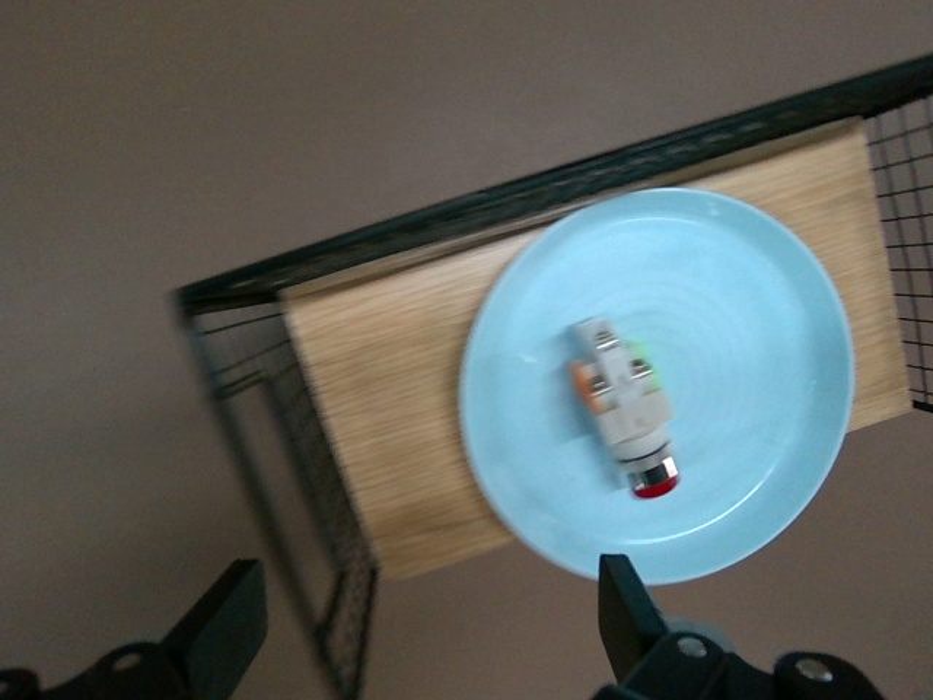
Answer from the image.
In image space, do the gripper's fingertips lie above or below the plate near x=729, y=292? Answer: Below
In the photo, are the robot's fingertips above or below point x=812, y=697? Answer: Above
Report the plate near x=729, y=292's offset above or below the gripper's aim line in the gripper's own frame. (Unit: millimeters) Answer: 83 millimeters up
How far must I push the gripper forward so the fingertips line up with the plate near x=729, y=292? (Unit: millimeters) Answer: 109 millimeters
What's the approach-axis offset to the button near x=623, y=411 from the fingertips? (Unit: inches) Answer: 3.5 inches
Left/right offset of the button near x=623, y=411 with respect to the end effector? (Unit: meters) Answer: 0.077 meters right
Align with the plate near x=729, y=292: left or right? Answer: Right
